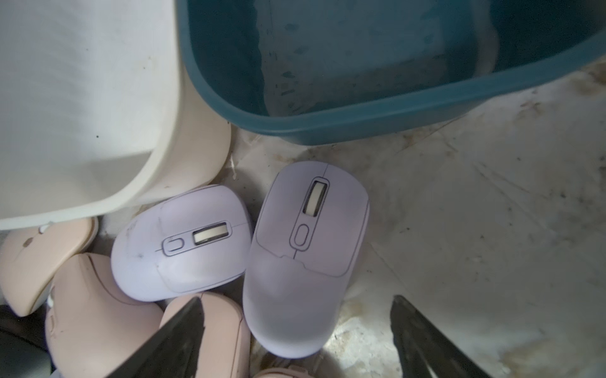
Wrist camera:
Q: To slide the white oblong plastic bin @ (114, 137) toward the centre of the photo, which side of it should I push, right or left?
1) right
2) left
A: 2
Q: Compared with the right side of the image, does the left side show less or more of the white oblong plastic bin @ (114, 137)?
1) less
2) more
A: 2
